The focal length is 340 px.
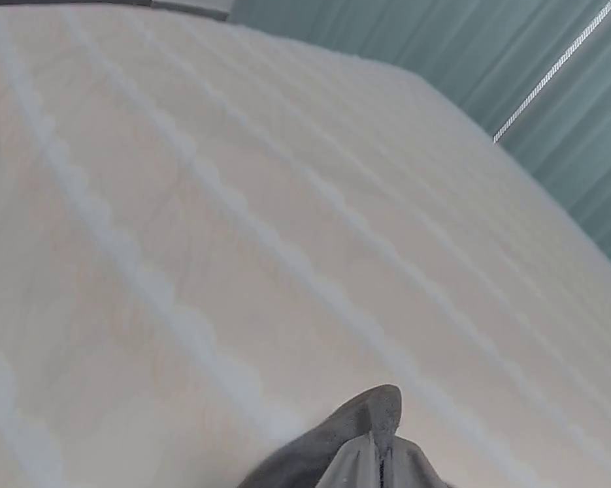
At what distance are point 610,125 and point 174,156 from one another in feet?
4.709

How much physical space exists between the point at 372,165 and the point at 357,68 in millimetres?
442

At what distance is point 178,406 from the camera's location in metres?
0.127

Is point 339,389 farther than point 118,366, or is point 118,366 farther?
point 339,389

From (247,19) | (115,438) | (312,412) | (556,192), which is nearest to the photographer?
(115,438)

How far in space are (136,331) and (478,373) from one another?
21.0cm

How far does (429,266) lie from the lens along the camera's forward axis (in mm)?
268

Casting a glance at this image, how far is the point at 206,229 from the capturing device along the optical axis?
0.196 meters

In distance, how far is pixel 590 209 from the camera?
1.040 meters

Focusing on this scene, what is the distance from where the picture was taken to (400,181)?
1.173 ft

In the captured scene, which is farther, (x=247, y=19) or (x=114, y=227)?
(x=247, y=19)

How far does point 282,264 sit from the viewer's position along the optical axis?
203 millimetres

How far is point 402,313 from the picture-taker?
0.216 metres

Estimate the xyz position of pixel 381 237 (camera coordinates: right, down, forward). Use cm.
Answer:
(6.0, -0.5, 26.6)

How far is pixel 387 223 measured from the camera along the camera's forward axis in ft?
0.933

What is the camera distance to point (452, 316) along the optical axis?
23.6cm

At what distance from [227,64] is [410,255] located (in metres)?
0.300

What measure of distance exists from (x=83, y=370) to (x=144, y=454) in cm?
4.0

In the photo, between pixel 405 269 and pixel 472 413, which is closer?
pixel 472 413

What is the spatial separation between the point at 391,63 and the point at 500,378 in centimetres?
154.3

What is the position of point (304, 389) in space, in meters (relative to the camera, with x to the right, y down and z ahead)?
(-0.002, 0.069, 0.154)

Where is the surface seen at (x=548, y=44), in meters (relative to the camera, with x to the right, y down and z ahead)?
(0.876, -0.797, 0.978)

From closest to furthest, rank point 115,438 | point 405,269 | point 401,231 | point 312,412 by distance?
1. point 115,438
2. point 312,412
3. point 405,269
4. point 401,231
